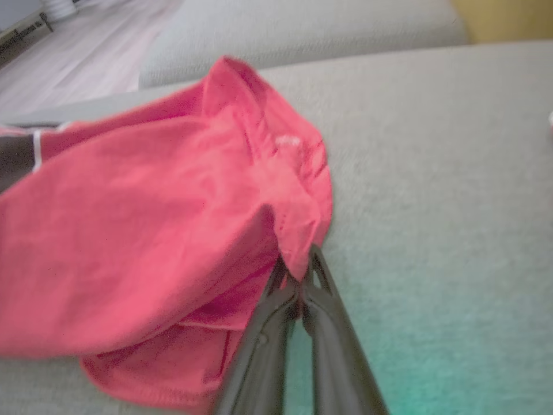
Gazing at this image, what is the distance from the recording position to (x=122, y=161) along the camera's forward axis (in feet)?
0.490

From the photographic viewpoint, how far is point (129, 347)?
11.9 cm

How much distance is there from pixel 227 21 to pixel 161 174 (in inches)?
17.50

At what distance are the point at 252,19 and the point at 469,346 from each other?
52.8 centimetres

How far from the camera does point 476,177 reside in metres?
0.150

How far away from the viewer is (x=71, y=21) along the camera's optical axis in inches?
97.68

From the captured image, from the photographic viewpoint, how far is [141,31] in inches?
73.00

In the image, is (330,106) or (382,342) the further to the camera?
(330,106)

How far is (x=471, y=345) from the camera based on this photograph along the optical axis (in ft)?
0.327

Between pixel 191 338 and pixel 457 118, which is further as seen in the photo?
pixel 457 118

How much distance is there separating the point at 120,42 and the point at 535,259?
7.264 ft

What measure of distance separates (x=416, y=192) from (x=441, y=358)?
0.276 feet

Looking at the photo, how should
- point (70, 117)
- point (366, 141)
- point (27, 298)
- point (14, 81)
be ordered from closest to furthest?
point (27, 298)
point (366, 141)
point (70, 117)
point (14, 81)

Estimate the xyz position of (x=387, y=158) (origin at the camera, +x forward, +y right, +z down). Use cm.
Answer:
(17.1, 6.8, -3.0)

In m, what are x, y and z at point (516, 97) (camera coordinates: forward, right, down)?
(0.197, 0.174, -0.081)

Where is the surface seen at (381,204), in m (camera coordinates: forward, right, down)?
(0.149, 0.056, -0.002)

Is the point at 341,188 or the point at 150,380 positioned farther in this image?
the point at 341,188

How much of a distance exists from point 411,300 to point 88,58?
2140 mm

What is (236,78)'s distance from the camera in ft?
0.661

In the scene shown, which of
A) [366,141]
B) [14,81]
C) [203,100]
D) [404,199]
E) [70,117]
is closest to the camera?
[404,199]

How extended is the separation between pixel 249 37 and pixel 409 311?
0.470 metres

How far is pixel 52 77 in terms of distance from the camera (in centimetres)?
163.1

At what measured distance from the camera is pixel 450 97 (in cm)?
20.9
